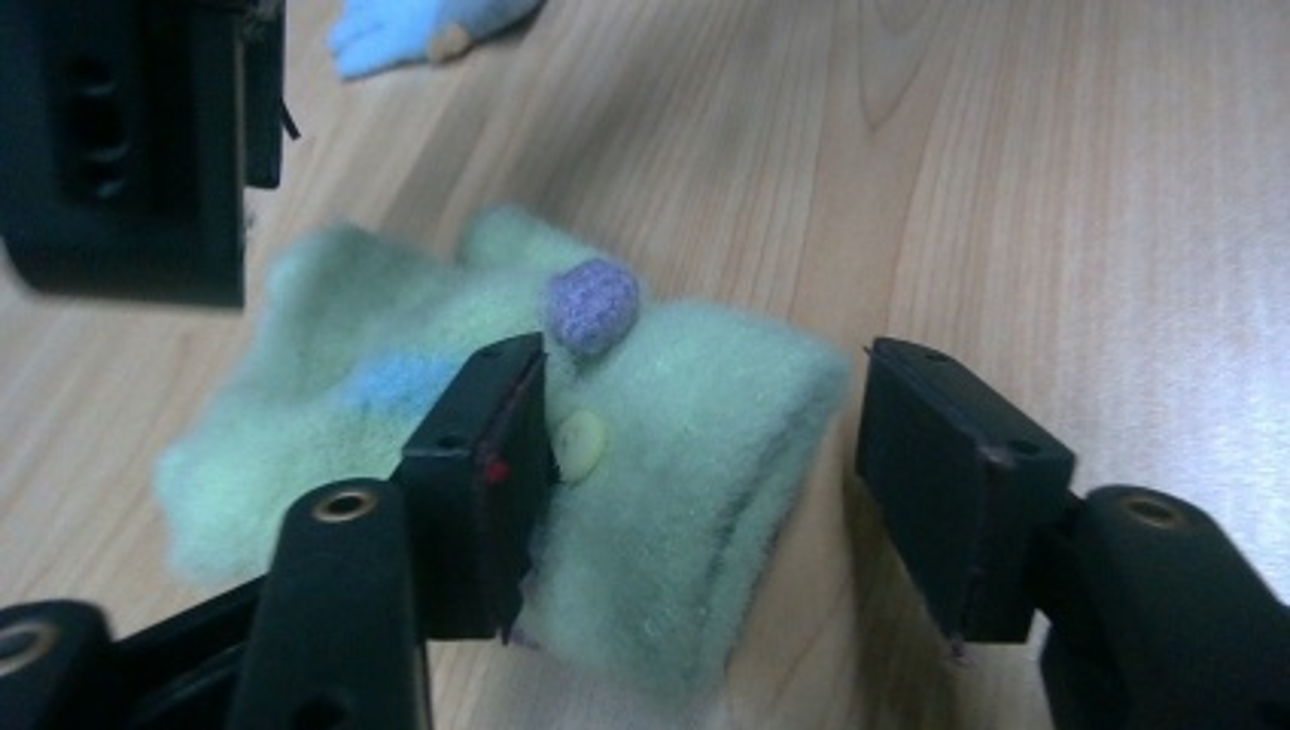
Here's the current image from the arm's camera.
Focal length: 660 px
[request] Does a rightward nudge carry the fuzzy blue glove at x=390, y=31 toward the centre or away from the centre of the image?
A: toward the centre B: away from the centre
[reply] A: toward the centre
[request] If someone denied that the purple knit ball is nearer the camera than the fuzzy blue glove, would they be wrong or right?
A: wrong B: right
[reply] A: wrong
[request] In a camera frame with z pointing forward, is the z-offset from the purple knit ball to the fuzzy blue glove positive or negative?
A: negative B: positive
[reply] B: positive
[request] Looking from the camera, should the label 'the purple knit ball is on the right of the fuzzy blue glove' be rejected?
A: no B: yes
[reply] A: no
